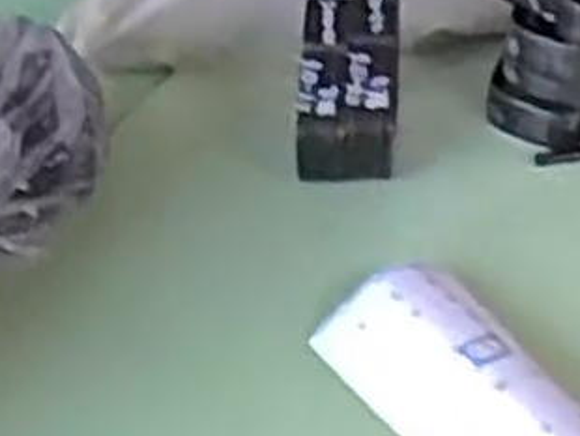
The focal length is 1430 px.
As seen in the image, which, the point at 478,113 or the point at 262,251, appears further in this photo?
the point at 478,113

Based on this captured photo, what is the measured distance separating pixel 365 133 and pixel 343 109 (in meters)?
0.022

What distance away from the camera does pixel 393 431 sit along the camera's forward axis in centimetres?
84.5

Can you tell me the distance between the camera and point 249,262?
0.946 meters

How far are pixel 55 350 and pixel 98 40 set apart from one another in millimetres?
299

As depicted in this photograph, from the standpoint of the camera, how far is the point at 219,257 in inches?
37.41

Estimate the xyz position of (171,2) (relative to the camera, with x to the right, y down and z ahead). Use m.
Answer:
(-0.089, -0.161, 1.067)

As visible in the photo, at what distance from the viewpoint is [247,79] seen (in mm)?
1079

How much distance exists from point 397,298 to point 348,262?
2.32 inches

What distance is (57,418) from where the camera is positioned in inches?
34.29

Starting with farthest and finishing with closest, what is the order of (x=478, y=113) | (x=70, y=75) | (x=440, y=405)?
1. (x=478, y=113)
2. (x=70, y=75)
3. (x=440, y=405)

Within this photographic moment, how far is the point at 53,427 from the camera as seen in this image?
34.06 inches

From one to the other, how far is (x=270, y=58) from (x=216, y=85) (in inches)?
1.80

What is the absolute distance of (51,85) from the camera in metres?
0.915

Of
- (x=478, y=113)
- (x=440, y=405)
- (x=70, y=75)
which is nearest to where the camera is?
(x=440, y=405)

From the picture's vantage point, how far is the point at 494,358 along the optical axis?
84.6cm

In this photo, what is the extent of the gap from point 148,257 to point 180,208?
0.046 m

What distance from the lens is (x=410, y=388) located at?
848 millimetres

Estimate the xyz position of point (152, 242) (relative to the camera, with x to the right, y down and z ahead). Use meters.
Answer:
(-0.092, 0.016, 0.958)

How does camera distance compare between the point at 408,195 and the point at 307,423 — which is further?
the point at 408,195

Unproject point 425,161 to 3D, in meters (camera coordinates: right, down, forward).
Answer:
(0.098, -0.041, 1.053)

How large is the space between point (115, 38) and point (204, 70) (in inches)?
2.89

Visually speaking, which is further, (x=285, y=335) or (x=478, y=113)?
(x=478, y=113)
